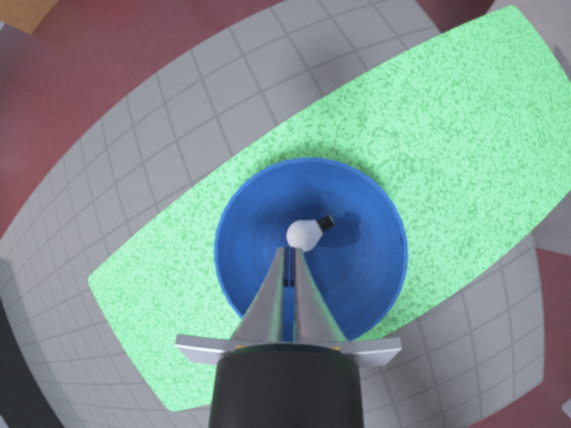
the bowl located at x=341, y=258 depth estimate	0.212 m
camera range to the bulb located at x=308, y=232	0.193 m
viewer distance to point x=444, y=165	0.197 m
